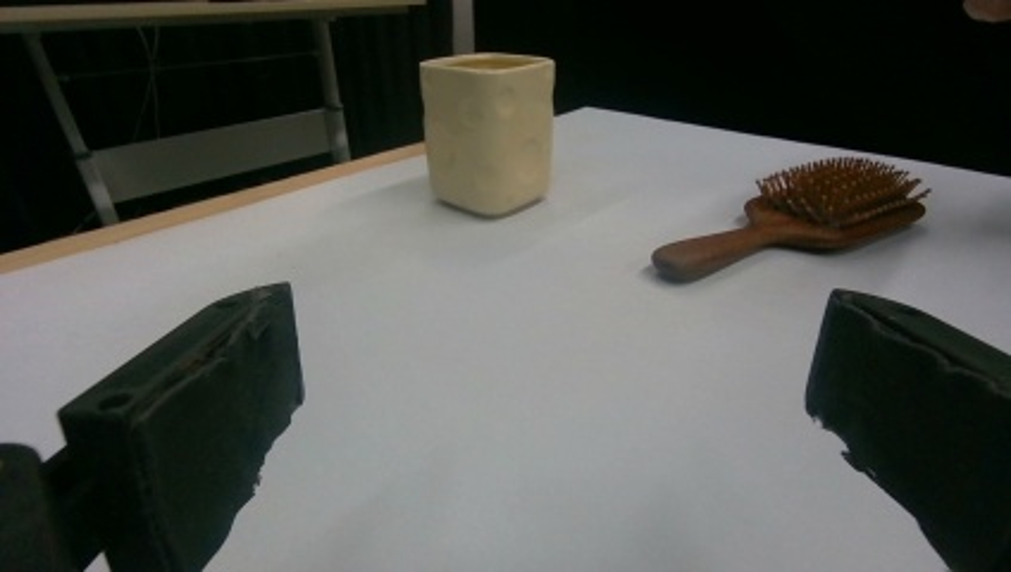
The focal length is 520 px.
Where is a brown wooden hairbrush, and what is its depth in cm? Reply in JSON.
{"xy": [838, 201], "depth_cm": 36.6}
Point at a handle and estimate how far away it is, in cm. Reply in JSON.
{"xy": [690, 258], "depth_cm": 31.5}
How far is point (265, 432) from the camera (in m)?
0.08
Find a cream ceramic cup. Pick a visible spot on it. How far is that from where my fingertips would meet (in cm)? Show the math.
Where the fingertips would meet: at (549, 320), depth ≈ 11.4 cm
Cream ceramic cup: at (485, 89), depth ≈ 35.1 cm
Ahead = object depth - fingertip depth = 35.1 - 11.4 = 23.7 cm
Right of the fingertips ≈ -2.3 cm
Down from the fingertips ≈ -14.1 cm
Distance = √(ahead² + right² + down²) = √(23.7² + (-2.3)² + (-14.1)²) = 27.7 cm
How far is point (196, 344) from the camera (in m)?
0.07
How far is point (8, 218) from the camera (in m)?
1.46
